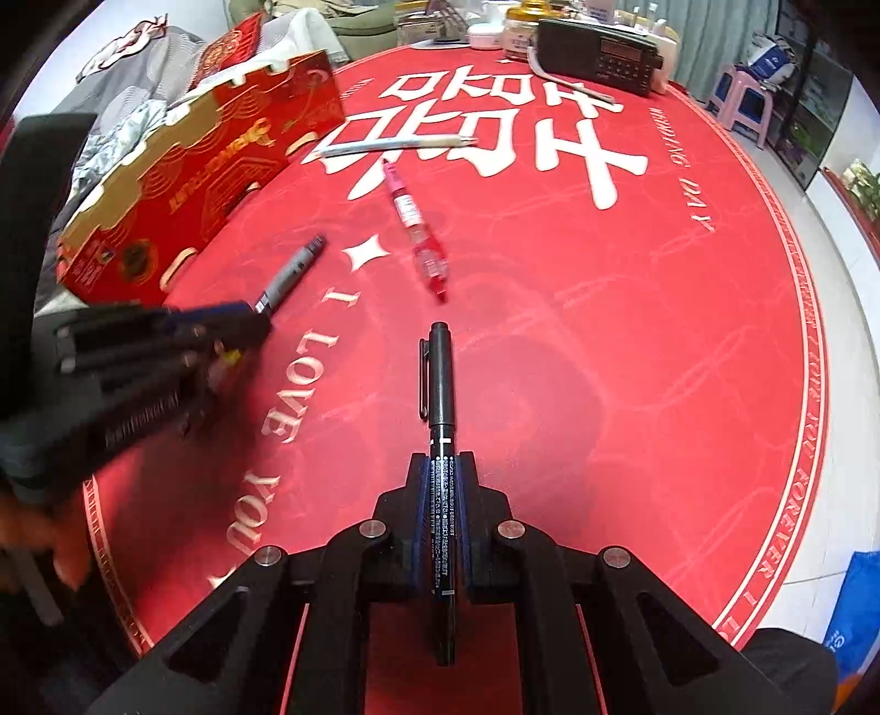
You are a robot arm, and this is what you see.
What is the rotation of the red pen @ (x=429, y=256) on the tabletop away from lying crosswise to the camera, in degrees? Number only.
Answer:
72
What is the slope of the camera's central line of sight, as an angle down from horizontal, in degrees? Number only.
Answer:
63
